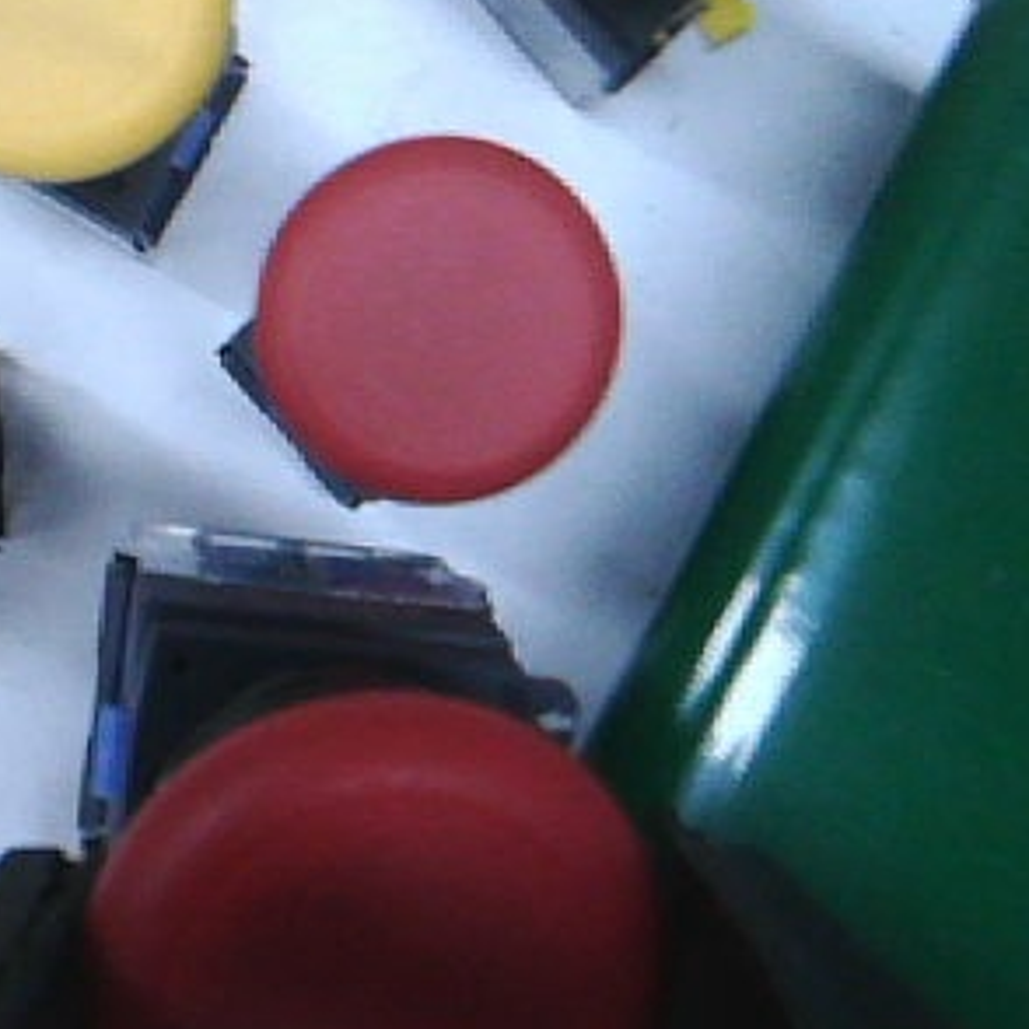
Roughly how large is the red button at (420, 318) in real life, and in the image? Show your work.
Real size ≈ 3.8 cm
Endpoints: (257, 318), (621, 318)
Size in pixels = 621 - 257 = 364 px
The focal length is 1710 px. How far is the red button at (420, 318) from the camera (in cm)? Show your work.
Depth = focal length · real size / size in pixels = 1710 · 3.8 / 364 = 17.9 cm
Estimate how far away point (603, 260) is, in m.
0.178
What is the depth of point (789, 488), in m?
0.189
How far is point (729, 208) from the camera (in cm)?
25.2
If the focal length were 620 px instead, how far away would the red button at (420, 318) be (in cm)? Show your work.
Depth = focal length · real size / size in pixels = 620 · 3.8 / 364 = 6.5 cm
